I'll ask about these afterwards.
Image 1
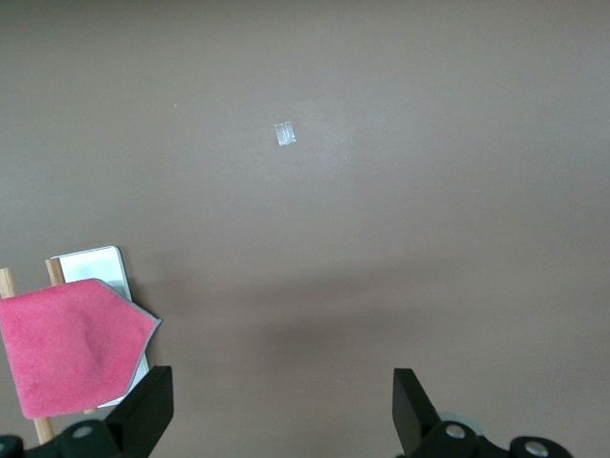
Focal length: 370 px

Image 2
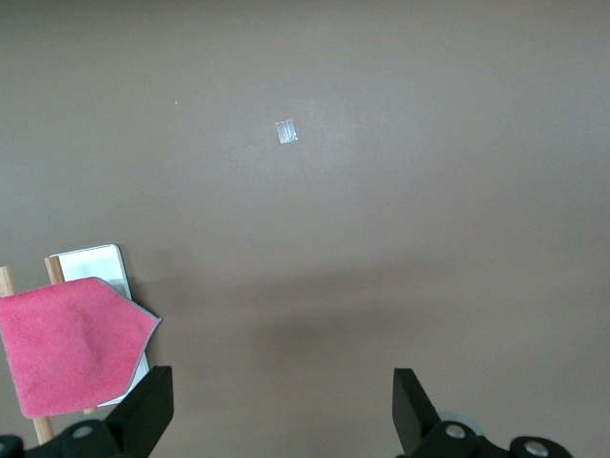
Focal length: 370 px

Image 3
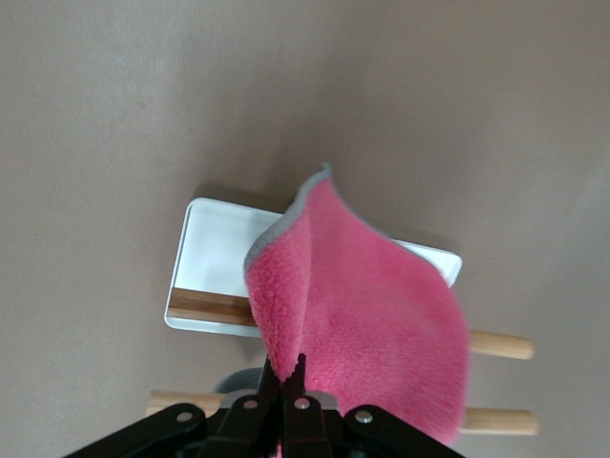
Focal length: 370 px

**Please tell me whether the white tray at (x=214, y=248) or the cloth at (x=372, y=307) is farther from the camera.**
The white tray.

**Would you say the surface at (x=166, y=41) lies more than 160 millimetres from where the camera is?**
Yep.

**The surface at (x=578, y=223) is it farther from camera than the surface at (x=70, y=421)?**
Yep.

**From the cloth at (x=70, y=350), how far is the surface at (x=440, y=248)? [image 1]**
508 millimetres.

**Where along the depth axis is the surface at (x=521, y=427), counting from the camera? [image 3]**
234 millimetres.

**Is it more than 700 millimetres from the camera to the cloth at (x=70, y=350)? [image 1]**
Nope.

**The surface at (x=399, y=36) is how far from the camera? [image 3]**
262 millimetres.

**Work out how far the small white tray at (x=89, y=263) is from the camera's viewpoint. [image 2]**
552 millimetres.

